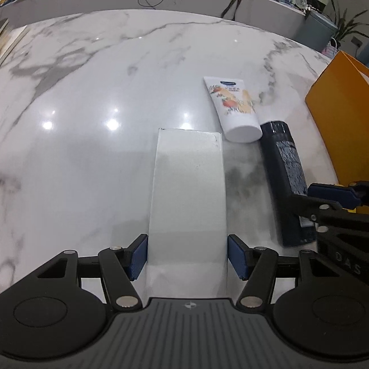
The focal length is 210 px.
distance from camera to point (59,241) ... 6.2 inches.
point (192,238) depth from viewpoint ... 5.6 inches.
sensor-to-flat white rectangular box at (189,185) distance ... 6.3 inches.
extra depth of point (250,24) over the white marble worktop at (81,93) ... 40.9 inches.
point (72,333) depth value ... 1.6 inches.
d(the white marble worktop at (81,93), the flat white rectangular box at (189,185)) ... 7.5 inches.
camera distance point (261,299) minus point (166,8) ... -43.2 inches.
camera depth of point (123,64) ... 10.2 inches.
